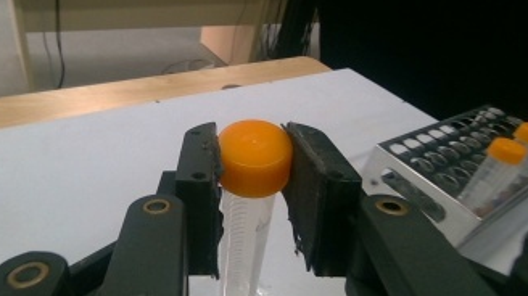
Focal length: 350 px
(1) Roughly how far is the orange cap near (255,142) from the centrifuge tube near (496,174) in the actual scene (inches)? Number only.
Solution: 11
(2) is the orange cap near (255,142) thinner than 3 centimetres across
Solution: Yes.
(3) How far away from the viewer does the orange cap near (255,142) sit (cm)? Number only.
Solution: 9
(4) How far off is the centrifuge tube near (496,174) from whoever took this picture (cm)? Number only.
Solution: 27
